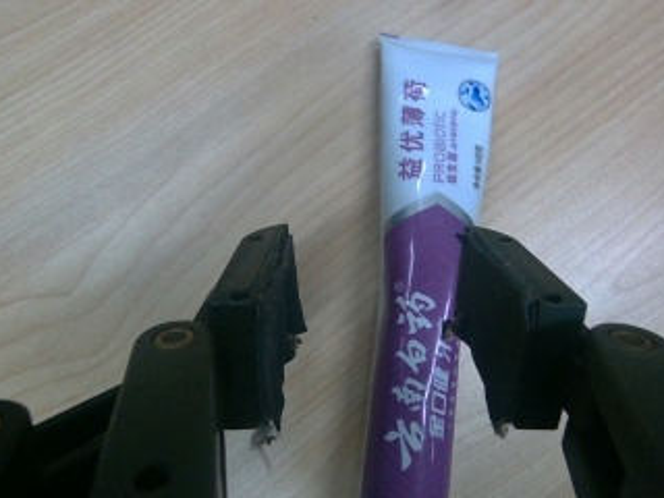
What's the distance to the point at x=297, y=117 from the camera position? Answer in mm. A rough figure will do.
173 millimetres
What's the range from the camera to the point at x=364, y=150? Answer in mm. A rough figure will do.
172 millimetres
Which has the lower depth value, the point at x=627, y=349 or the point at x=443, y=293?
the point at x=627, y=349
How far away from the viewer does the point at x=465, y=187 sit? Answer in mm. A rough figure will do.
154 millimetres
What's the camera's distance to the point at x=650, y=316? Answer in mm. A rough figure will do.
167 millimetres
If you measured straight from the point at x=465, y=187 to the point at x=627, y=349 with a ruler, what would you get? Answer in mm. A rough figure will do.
94 millimetres
